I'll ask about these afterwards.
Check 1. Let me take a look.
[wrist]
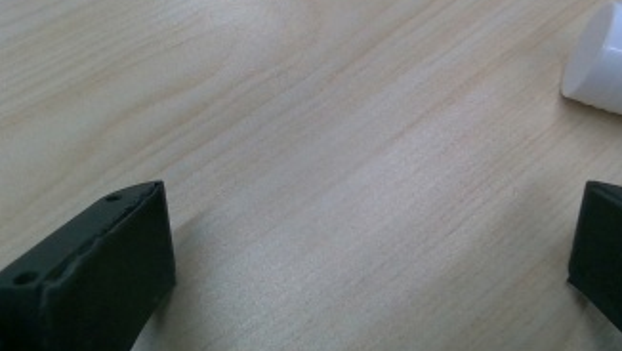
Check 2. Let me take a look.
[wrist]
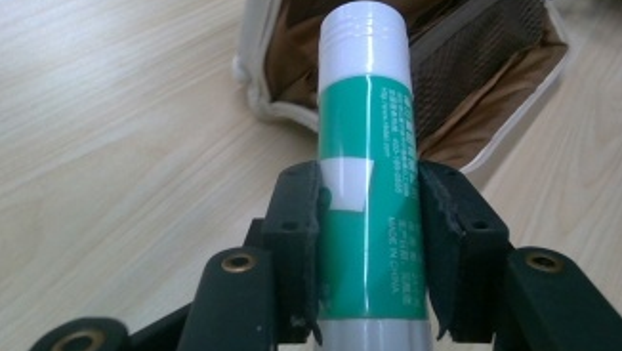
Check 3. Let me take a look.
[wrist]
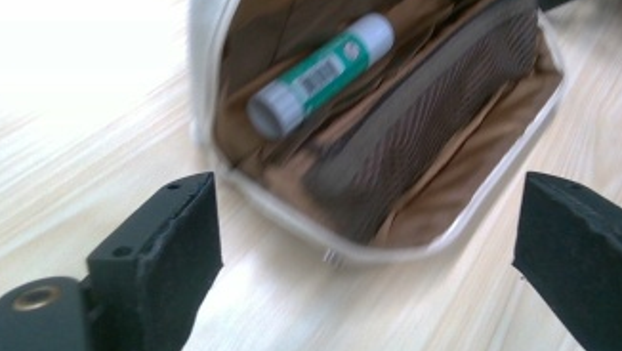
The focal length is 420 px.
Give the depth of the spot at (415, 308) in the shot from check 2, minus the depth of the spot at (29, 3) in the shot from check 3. -0.178 m
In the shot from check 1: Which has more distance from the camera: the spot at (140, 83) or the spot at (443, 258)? the spot at (140, 83)
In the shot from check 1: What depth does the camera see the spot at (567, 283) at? about 0.096 m
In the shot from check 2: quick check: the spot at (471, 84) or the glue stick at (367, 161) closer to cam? the glue stick at (367, 161)
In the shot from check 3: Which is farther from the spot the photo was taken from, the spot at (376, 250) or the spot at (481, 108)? the spot at (481, 108)
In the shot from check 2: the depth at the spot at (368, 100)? about 0.104 m
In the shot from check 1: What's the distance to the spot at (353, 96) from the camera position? about 0.121 m
